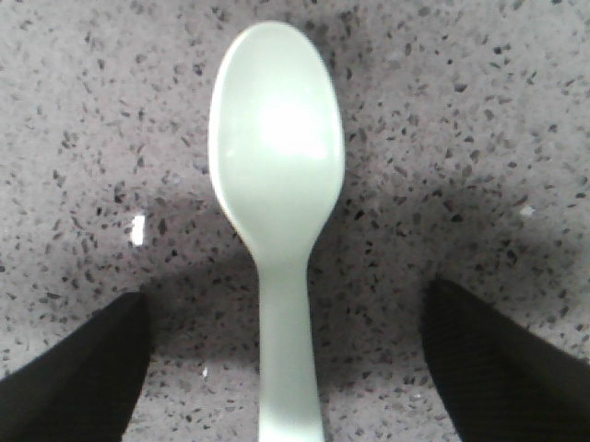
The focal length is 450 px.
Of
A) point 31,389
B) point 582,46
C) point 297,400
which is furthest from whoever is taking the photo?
point 582,46

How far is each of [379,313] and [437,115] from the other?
0.062 m

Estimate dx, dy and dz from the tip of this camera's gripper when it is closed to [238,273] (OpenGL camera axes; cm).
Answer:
(-1.4, 0.9, -1.5)

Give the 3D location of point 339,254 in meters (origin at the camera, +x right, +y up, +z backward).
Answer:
(0.017, -0.016, -0.141)

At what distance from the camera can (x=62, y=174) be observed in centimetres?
13.6

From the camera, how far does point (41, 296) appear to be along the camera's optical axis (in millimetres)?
143

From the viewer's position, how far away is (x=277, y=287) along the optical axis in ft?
0.393

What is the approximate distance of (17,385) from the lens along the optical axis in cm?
7.4

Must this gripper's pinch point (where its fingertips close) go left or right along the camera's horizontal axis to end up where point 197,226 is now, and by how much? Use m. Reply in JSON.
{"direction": "left", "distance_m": 0.026}

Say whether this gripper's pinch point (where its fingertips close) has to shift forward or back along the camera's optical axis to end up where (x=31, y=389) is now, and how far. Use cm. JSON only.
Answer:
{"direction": "back", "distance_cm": 4.8}

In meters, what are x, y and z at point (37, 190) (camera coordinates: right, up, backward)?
(-0.073, 0.004, -0.137)

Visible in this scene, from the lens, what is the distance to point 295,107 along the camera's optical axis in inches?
4.73

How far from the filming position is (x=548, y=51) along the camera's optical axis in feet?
0.424

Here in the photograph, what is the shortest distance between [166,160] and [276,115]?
3.7 centimetres

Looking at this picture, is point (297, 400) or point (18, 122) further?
point (18, 122)

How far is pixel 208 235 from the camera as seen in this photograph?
0.449ft

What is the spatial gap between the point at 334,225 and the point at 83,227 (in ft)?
0.249

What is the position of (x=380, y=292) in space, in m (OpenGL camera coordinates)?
(0.030, -0.028, -0.141)

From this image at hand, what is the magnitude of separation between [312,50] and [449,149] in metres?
0.050

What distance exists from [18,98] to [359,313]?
119mm

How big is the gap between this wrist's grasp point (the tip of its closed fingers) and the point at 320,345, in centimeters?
3.1

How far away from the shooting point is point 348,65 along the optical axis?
131mm

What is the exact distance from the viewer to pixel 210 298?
0.137 metres

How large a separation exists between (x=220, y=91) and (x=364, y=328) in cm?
8.4

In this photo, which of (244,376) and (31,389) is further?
(244,376)

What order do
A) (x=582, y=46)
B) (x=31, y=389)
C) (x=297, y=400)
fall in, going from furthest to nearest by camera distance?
(x=582, y=46)
(x=297, y=400)
(x=31, y=389)
